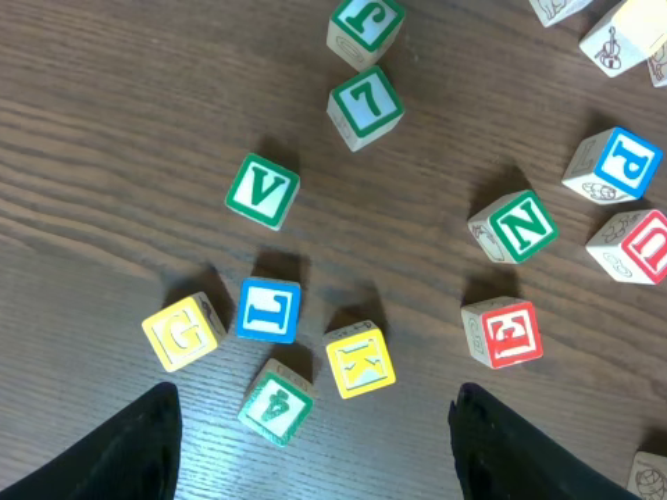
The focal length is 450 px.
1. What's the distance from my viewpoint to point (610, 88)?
That's 279 mm.
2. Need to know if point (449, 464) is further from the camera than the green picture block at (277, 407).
yes
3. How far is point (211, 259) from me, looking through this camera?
It's about 259 mm away.
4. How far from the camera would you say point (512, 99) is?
274 mm, roughly.
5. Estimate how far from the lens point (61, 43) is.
Estimated at 253 mm.
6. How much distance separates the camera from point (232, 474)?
About 258 mm from the camera.
